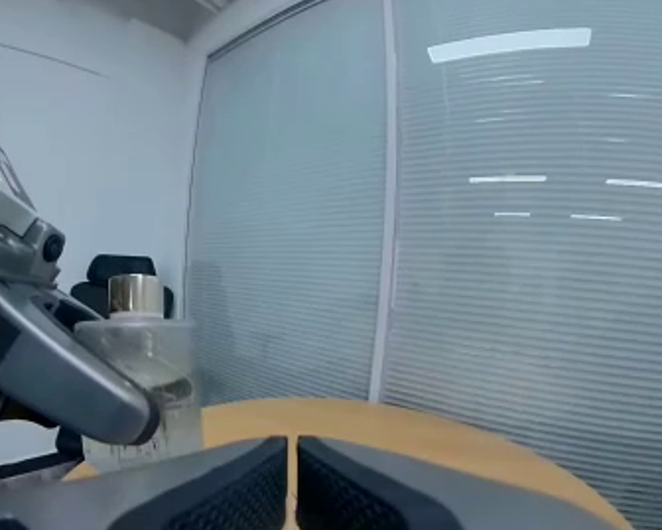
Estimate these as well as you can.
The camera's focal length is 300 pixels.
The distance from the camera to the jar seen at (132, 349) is 10.8 cm.
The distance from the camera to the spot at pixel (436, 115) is 86.9 cm.
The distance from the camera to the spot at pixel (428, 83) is 88.2 cm.
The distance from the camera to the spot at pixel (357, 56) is 100.6 cm.
